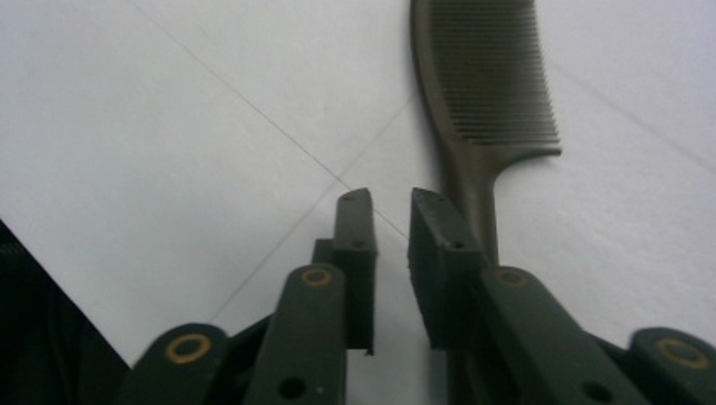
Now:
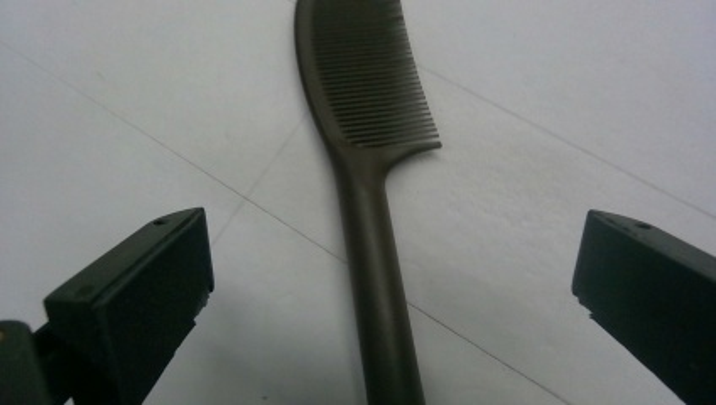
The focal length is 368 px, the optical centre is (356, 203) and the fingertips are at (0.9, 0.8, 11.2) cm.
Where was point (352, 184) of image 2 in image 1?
[458, 182]
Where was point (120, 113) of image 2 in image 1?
[219, 73]
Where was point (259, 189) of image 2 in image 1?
[353, 172]
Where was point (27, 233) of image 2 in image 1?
[122, 183]
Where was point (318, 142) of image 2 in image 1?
[423, 131]
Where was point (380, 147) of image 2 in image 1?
[493, 146]
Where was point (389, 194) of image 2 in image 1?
[496, 199]
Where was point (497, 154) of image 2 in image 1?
[622, 170]
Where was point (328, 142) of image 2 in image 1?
[436, 133]
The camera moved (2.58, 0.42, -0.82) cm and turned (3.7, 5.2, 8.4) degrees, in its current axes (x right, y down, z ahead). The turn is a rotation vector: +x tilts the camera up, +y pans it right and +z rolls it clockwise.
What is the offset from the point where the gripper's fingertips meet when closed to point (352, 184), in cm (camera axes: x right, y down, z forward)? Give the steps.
Same point in image 1: (458, 182)
Lens distortion: small
Corrected for the turn = (458, 182) rotated by (-3.7, -5.2, -8.4) degrees = (420, 194)
Shift in x = 420 − 352 = 68 px
Pixels from centre = 420 − 356 = 64 px
Depth = (focal length × move right − pixels from centre × move ahead) / shift = (368 × 2.58 − 64 × (-0.82)) / 68 = (949.44 − (-52.48)) / 68 = 1001.92 / 68 = 14.7 cm
Right of the camera = (x − centre x) × depth / focal length = (352 − 356) × 14.7 / 368 = -0.2 cm
Down from the camera = (y − centre y) × depth / focal length = (184 − 203) × 14.7 / 368 = -0.8 cm
Offset = (right, down, depth) − fingertips = (-0.2, -0.8, 14.7) − (0.9, 0.8, 11.2) = (-1.1, -1.6, 3.5) cm
Between the fingers? no
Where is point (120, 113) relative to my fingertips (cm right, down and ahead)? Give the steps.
Same point in image 1: (219, 73)
Lens distortion: small
Corrected for the turn = (219, 73) rotated by (-3.7, -5.2, -8.4) degrees = (166, 119)
Shift in x = 166 − 120 = 46 px
Pixels from centre = 166 − 356 = -190 px
Depth = (focal length × move right − pixels from centre × move ahead) / shift = (368 × 2.58 − (-190) × (-0.82)) / 46 = (949.44 − 155.8) / 46 = 793.64 / 46 = 17.3 cm
Right of the camera = (x − centre x) × depth / focal length = (120 − 356) × 17.3 / 368 = -11.1 cm
Down from the camera = (y − centre y) × depth / focal length = (113 − 203) × 17.3 / 368 = -4.2 cm
Offset = (right, down, depth) − fingertips = (-11.1, -4.2, 17.3) − (0.9, 0.8, 11.2) = (-12.0, -5.0, 6.1) cm
Between the fingers? no
